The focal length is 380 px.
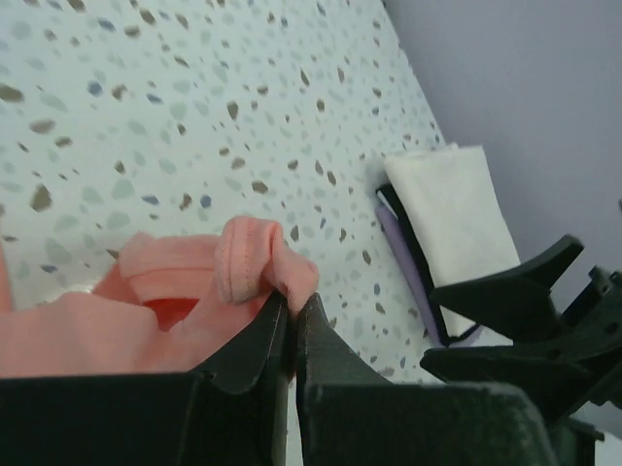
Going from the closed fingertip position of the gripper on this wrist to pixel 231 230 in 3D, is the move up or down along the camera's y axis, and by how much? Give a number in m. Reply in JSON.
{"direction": "up", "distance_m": 0.027}

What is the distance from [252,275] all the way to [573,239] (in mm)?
277

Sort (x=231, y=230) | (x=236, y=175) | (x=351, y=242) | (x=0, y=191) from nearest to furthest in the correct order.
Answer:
(x=231, y=230), (x=0, y=191), (x=236, y=175), (x=351, y=242)

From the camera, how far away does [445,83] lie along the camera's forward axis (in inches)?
28.03

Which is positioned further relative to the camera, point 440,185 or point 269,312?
point 440,185

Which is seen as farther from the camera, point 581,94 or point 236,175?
point 581,94

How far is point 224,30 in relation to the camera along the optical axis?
19.18 inches

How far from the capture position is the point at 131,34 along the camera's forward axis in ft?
1.370

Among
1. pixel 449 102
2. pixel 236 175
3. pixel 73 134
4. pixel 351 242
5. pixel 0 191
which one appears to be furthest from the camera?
pixel 449 102

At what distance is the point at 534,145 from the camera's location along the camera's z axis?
0.634 metres

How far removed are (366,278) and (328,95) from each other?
27.5 centimetres

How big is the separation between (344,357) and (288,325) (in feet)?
0.083

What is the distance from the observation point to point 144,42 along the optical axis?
42.3 cm

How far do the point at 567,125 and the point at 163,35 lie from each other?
1.962 feet

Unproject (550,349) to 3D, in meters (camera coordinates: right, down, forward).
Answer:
(0.138, 0.067, 0.221)

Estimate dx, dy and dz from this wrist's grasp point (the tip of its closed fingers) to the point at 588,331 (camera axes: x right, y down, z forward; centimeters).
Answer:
(16.2, 3.0, 6.5)

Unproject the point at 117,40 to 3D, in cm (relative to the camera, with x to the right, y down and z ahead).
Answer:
(-21.7, -21.3, 40.7)

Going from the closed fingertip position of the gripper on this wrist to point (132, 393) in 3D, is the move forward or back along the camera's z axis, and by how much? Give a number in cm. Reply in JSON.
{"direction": "back", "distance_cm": 11.6}

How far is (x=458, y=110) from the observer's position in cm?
71.0

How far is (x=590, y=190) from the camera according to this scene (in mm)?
596

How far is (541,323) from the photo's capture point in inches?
11.81

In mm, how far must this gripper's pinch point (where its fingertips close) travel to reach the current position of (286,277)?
21

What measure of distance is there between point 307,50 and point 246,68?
119 millimetres

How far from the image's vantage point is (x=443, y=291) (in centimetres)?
33.4

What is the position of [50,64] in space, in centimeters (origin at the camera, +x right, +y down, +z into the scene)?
(-25.9, -16.7, 36.4)

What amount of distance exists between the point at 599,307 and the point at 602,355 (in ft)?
0.153

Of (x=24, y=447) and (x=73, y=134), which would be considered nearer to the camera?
(x=24, y=447)
